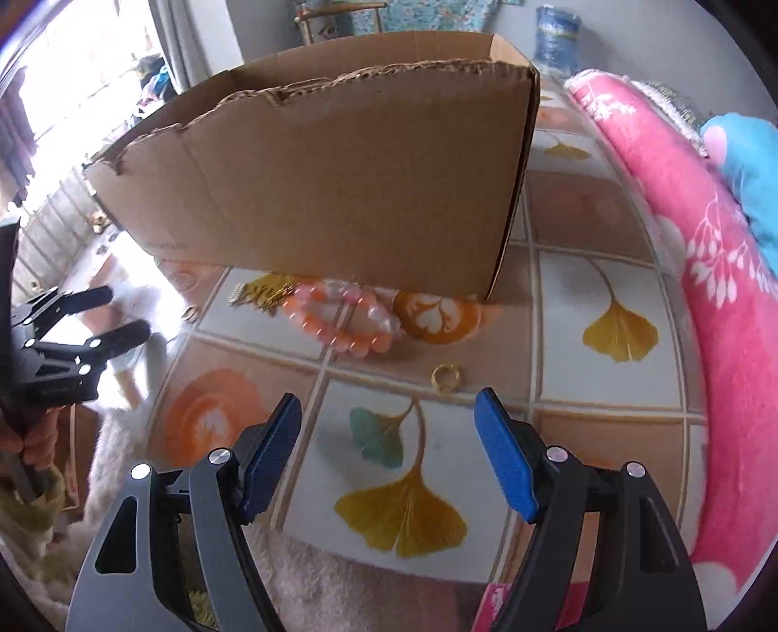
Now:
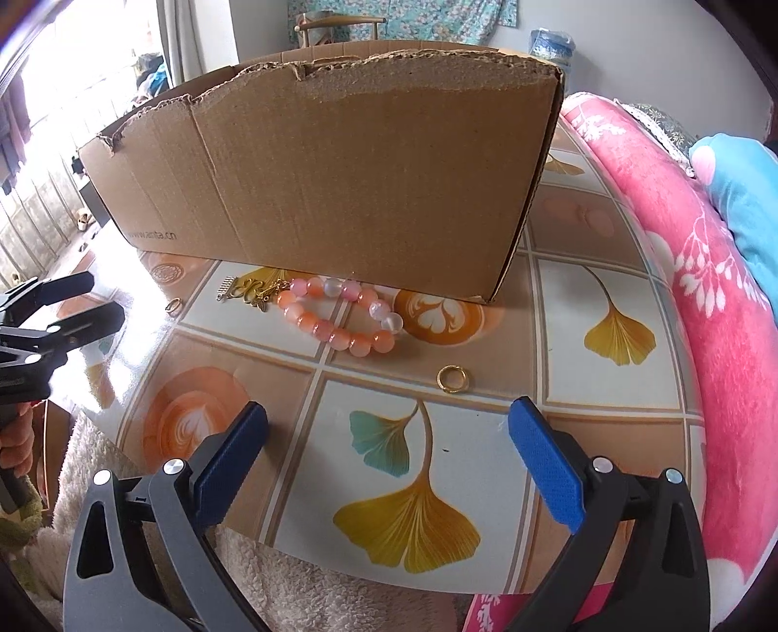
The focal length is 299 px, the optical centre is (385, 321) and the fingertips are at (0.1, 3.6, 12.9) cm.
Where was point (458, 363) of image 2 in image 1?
[452, 362]
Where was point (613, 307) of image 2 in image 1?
[615, 301]
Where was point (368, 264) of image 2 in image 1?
[367, 267]
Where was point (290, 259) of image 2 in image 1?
[294, 264]
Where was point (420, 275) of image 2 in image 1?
[416, 277]
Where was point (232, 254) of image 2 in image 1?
[240, 261]
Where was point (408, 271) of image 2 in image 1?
[404, 272]
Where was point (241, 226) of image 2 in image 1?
[244, 236]
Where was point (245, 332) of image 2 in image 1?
[255, 336]
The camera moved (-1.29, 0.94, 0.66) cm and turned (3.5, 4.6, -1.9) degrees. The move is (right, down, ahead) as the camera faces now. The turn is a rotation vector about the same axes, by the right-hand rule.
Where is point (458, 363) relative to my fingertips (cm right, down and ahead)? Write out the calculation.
In image 1: (452, 362)
Lens distortion: small
Without the rotation = (452, 362) rotated by (-3.5, -4.6, 1.9) degrees = (426, 382)
Parallax in x = 426 - 458 = -32 px
Pixels from centre = 426 - 385 = 41 px
Depth = (focal length * move right - pixels from centre * move ahead) / parallax = (299 * (-1.29) - 41 * 0.66) / (-32) = (-385.71 - 27.06) / (-32) = -412.77 / (-32) = 12.9 cm
Right of the camera = (x - centre x) * depth / focal length = (458 - 385) * 12.9 / 299 = 3.1 cm
Down from the camera = (y - centre y) * depth / focal length = (363 - 321) * 12.9 / 299 = 1.8 cm
From the fingertips = (right, down, depth) - fingertips = (3.1, 1.8, 12.9) - (0.1, 3.6, 12.9) = (3.0, -1.8, 0.0) cm
Between the fingers? maybe
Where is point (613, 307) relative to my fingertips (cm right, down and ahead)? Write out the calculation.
In image 1: (615, 301)
Lens distortion: too large to triangulate
Depth by eye ≈ 13.7 cm
Right of the camera ≈ 13.2 cm
Down from the camera ≈ -0.8 cm
From the fingertips = (right, down, depth) - fingertips = (13.2, -0.8, 13.7) - (0.1, 3.6, 12.9) = (13.1, -4.4, 0.8) cm
Between the fingers? no
